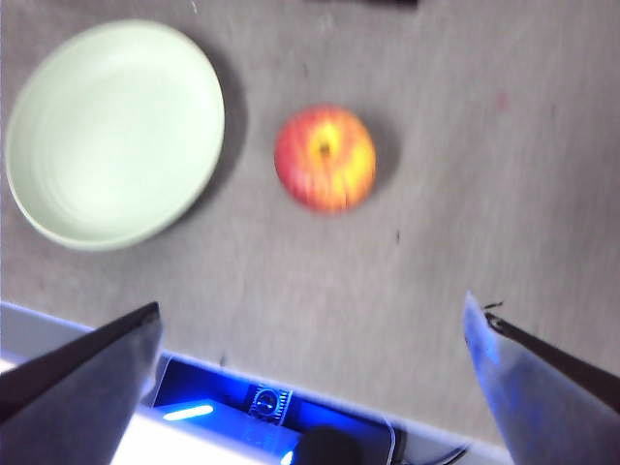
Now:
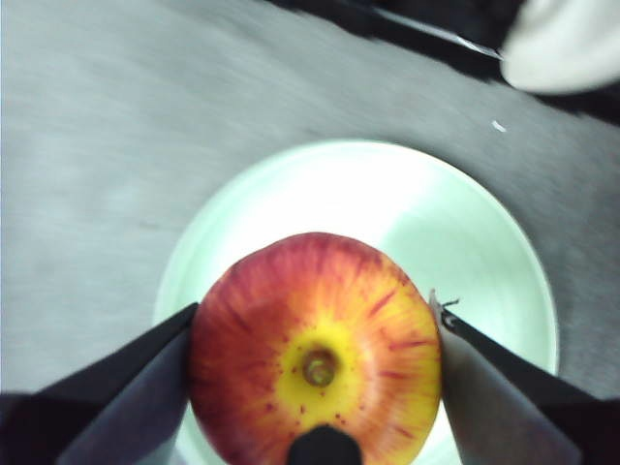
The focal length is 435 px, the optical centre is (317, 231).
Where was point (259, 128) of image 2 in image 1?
[57, 47]
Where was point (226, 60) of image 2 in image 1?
[31, 14]
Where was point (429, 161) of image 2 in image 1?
[150, 28]
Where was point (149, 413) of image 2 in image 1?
on the gripper
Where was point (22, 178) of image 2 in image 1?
out of view
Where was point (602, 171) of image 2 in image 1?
[255, 15]
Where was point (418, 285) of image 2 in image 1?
[166, 107]
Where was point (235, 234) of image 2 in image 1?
[46, 107]
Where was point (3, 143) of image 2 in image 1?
out of view
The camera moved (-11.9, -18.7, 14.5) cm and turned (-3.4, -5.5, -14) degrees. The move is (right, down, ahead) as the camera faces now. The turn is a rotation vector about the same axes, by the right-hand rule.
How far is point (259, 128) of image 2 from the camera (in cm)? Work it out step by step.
In image 1: (57, 47)
Lens distortion: small
Corrected for the turn = (57, 47) rotated by (3.4, 5.5, 14) degrees = (157, -27)
Shift in y = -27 - 128 = -155 px
Pixels from centre = -27 - 231 = -258 px
Depth = (focal length · move down - pixels from centre · move ahead) / shift = (435 · (-18.7) - (-258) · 14.5) / (-155) = (-8134.5 - (-3741)) / (-155) = -4393.5 / (-155) = 28.3 cm
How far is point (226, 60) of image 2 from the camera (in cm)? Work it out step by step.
In image 1: (31, 14)
Lens distortion: small
Corrected for the turn = (31, 14) rotated by (3.4, 5.5, 14) degrees = (140, -65)
Shift in y = -65 - 60 = -125 px
Pixels from centre = -65 - 231 = -296 px
Depth = (focal length · move down - pixels from centre · move ahead) / shift = (435 · (-18.7) - (-296) · 14.5) / (-125) = (-8134.5 - (-4292)) / (-125) = -3842.5 / (-125) = 30.7 cm
